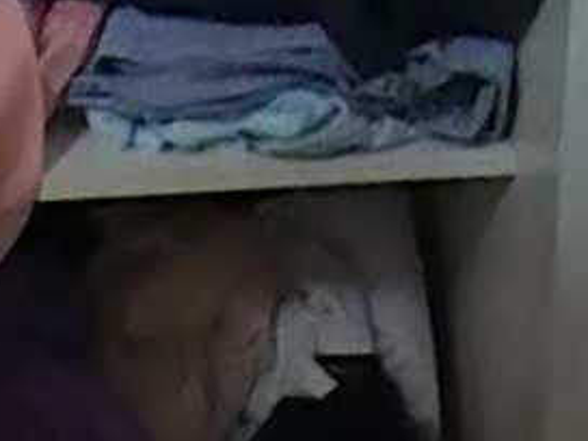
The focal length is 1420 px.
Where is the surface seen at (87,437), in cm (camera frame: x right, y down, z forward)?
(-16.2, 17.0, 110.0)

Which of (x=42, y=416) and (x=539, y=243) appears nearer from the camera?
(x=539, y=243)

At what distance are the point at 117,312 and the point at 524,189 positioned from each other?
428 millimetres

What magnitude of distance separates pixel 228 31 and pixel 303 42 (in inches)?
2.12

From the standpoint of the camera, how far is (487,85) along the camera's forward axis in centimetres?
85.3

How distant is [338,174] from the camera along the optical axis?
0.884m

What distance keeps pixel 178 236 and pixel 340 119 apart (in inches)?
14.54

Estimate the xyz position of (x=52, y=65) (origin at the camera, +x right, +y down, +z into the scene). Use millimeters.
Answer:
(-152, -97, 892)

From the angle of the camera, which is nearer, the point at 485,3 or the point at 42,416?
the point at 485,3

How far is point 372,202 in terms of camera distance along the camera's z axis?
1.140m

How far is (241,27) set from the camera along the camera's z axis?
34.96 inches

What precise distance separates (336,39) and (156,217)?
1.301ft

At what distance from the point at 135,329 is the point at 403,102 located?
47.2 centimetres

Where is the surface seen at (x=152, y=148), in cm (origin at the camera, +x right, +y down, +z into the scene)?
(-9.0, -4.6, 90.4)

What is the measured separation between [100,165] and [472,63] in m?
0.252

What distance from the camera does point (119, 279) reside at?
4.062 ft

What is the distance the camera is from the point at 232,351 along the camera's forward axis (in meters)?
1.202

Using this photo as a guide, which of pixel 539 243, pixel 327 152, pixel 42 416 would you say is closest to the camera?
pixel 327 152

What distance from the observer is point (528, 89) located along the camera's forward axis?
885 millimetres

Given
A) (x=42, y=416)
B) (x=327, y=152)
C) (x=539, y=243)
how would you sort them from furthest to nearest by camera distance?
(x=42, y=416), (x=539, y=243), (x=327, y=152)

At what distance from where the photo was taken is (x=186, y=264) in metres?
1.204

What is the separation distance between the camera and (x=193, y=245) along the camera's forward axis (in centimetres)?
119.2

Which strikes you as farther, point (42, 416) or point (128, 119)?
point (42, 416)
